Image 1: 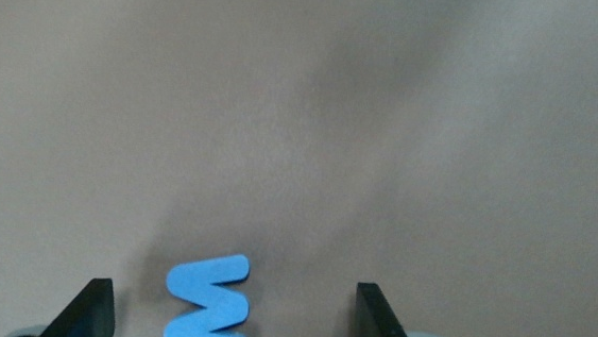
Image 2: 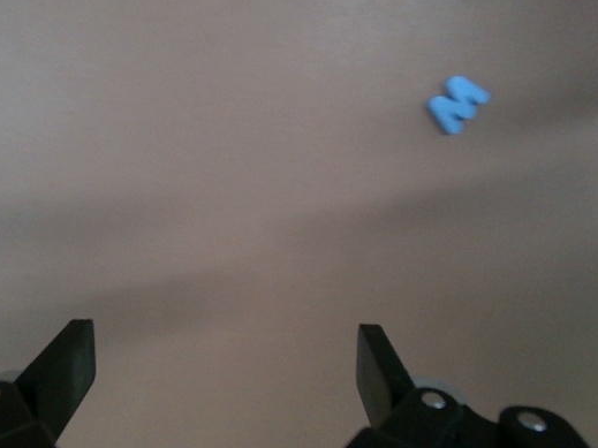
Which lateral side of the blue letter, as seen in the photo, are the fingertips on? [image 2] left
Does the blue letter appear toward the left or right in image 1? left
